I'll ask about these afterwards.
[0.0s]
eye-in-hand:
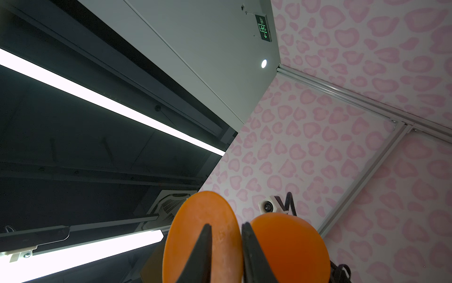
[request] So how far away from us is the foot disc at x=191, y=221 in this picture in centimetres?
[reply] It's 10.6 centimeters away.
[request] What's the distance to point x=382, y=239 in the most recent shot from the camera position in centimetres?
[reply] 54.0 centimeters or so.
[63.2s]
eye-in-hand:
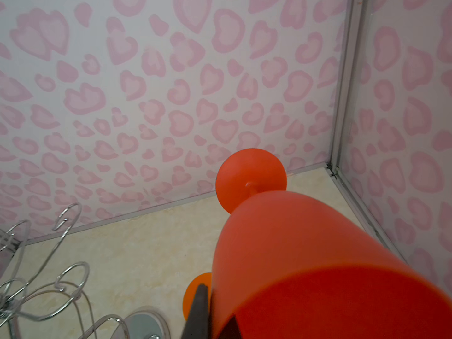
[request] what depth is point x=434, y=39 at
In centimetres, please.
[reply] Its depth is about 33.7 centimeters.
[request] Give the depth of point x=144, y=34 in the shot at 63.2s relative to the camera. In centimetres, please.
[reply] Roughly 42.6 centimeters from the viewpoint.
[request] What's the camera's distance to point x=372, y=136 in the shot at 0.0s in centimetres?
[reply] I'd estimate 61.7 centimeters.
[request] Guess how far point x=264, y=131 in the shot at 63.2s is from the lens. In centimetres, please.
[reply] Roughly 59.9 centimeters.
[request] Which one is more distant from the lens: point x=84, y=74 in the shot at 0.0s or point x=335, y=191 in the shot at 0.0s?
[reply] Point x=84, y=74 in the shot at 0.0s is the more distant one.
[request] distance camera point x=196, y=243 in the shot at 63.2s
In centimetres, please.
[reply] That's 57.7 centimeters.
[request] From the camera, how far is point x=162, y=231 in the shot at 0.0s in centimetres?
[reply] Roughly 82.3 centimeters from the viewpoint.
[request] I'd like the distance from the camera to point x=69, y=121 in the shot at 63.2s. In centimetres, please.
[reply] Around 50.9 centimeters.
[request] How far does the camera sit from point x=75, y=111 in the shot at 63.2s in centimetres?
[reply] Maybe 49.6 centimeters.
